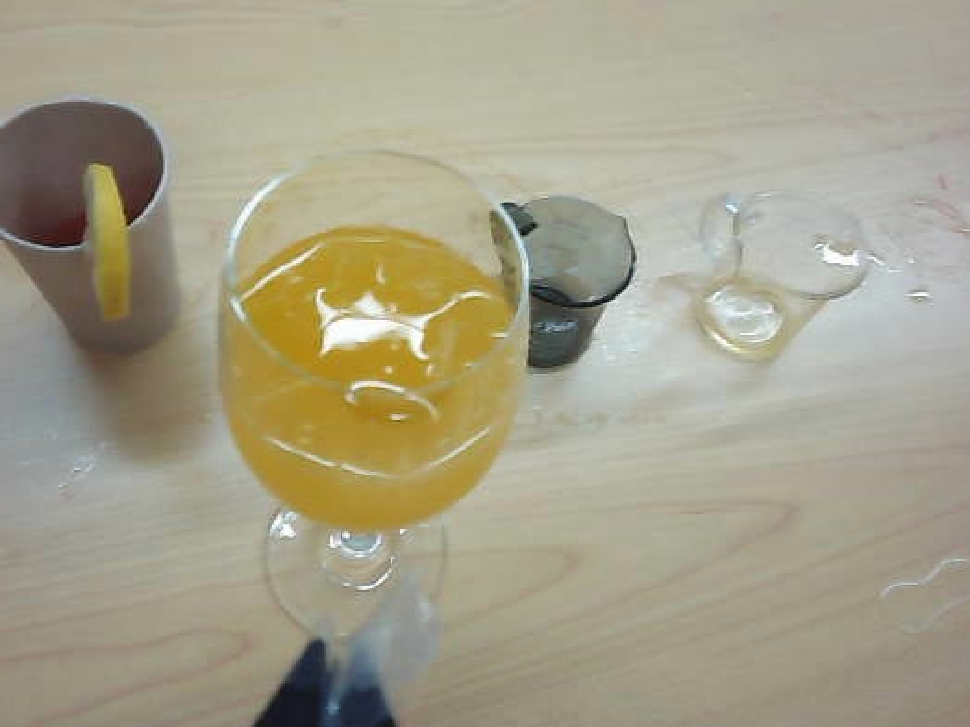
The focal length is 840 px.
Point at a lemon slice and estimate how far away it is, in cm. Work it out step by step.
Pixel: (104, 243)
Edge pixels: (101, 164), (118, 320)
Size in the image = √((118 − 101)² + (320 − 164)²) = 157 px
True size ≈ 5.3 cm
Depth = focal length × true size ÷ size in the image = 840 × 5.3 ÷ 157 = 28.4 cm
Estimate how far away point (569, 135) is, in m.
0.48
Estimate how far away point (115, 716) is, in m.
0.31
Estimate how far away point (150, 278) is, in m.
0.34
